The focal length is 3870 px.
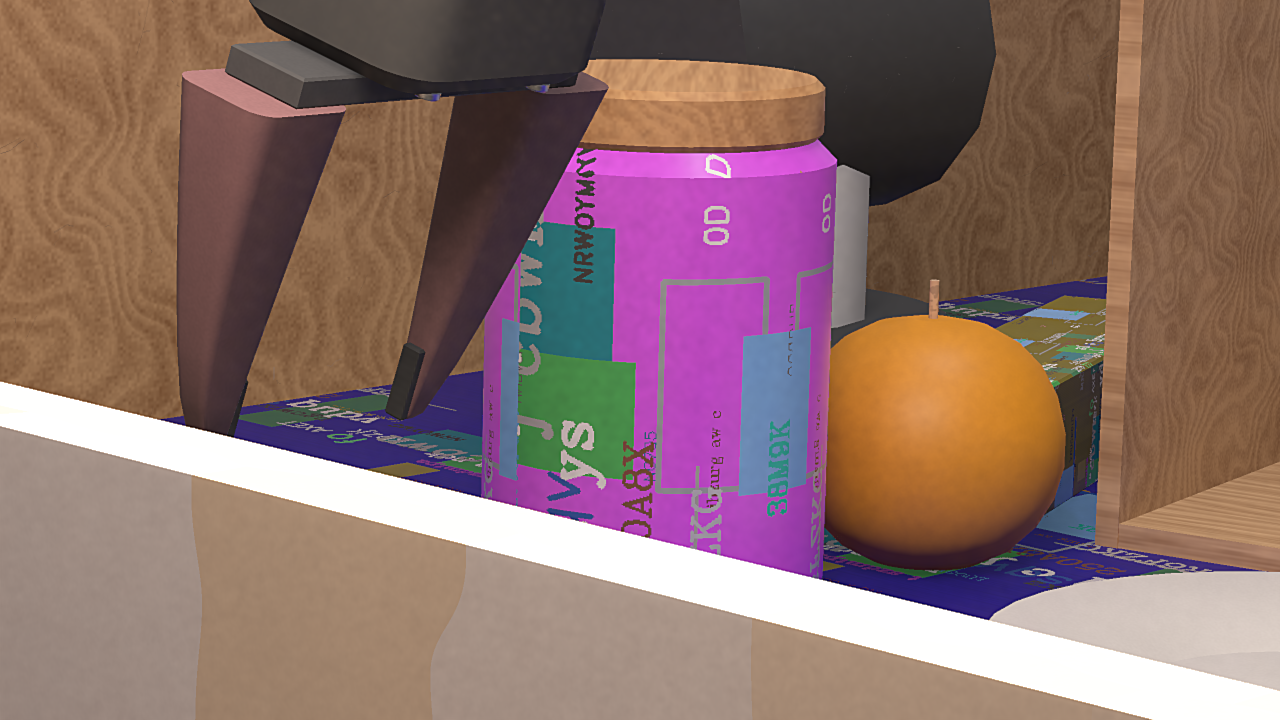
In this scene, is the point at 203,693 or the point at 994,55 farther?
the point at 994,55

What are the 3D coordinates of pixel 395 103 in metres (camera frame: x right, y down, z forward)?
(-0.091, -0.095, 1.442)

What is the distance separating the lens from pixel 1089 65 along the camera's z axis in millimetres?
1739

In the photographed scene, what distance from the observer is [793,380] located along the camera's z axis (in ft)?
3.107

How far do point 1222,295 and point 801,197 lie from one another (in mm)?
214

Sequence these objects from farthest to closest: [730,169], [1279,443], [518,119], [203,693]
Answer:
1. [1279,443]
2. [730,169]
3. [518,119]
4. [203,693]

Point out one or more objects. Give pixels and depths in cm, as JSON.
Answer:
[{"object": "jar", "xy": [676, 319], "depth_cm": 92.9}]

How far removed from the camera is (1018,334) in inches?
46.67

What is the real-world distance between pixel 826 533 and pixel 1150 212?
126 millimetres

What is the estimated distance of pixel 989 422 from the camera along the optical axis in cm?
100.4

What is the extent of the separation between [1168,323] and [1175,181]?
40 millimetres

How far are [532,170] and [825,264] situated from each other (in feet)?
0.655

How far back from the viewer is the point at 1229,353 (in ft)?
3.671

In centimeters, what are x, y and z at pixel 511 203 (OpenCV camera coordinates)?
(-2.5, -3.1, 76.8)

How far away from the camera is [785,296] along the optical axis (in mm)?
940

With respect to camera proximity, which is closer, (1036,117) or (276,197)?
(276,197)

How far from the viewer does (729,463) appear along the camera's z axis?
939mm

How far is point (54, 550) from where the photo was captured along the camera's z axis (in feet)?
1.774
